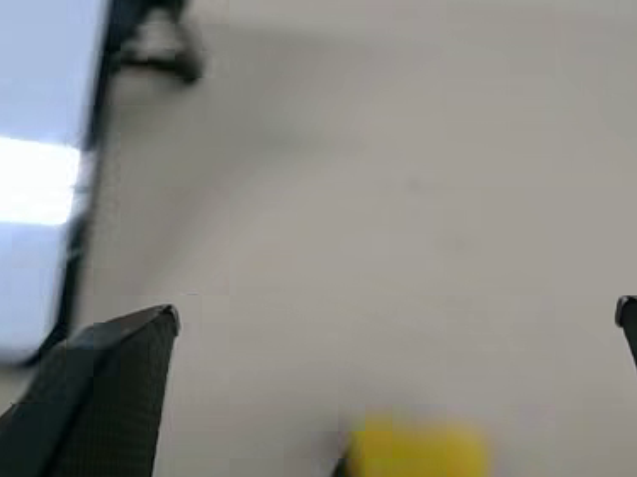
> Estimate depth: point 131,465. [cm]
about 8.2 centimetres
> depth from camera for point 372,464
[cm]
about 16.7 centimetres
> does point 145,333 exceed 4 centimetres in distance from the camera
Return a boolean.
true
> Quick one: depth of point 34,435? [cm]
about 6.4 centimetres
